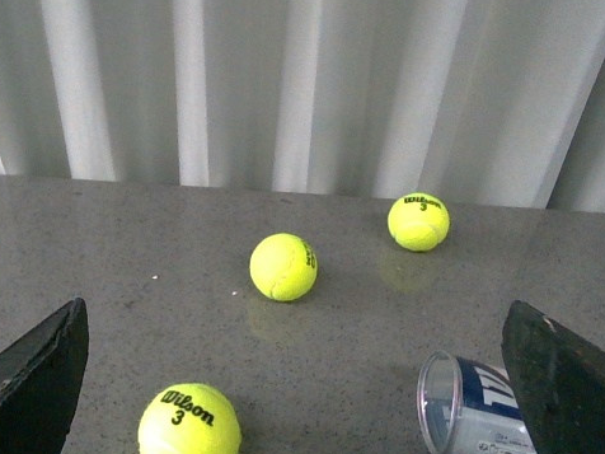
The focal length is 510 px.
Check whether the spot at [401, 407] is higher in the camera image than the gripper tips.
No.

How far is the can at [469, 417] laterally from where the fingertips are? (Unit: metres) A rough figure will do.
Something like 0.14 metres right.

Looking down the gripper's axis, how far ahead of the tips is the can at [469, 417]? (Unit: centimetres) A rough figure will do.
Estimated 14 centimetres.

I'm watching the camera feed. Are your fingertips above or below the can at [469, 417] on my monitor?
The fingertips appear above the can at [469, 417] in the picture.

